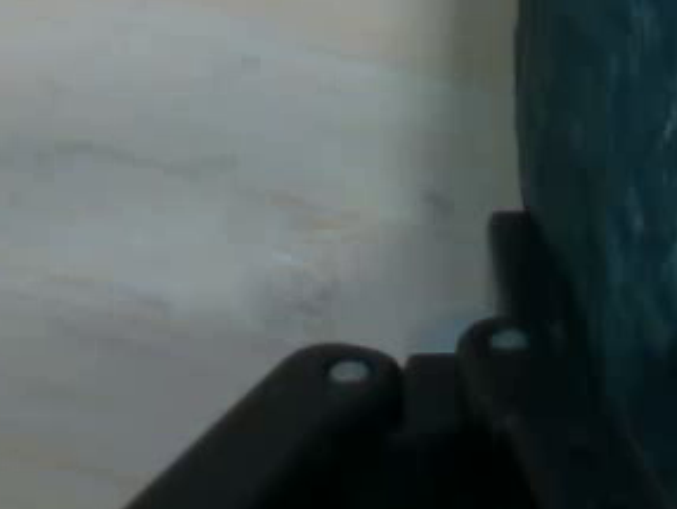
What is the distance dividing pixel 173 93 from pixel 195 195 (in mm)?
17

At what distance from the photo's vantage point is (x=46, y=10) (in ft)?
0.748

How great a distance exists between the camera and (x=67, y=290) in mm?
227

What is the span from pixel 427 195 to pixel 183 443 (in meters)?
0.054

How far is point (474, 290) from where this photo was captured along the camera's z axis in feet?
0.736

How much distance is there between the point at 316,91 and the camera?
22.6 cm

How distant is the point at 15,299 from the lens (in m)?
0.228

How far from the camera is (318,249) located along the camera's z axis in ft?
0.740

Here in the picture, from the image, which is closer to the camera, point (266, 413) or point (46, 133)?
point (266, 413)

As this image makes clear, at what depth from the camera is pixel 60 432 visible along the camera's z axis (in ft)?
0.746

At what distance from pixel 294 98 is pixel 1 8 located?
0.049 meters

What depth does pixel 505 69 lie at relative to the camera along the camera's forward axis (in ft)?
0.736

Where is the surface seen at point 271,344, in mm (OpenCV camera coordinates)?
(-10, 14, 226)

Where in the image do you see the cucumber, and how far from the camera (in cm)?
(654, 10), 17.5 cm

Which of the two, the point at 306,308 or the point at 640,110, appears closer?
the point at 640,110

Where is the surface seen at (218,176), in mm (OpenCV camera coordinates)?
(-19, -12, 226)

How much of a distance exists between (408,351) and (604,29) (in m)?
0.069

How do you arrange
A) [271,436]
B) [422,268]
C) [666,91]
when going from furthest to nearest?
[422,268], [666,91], [271,436]
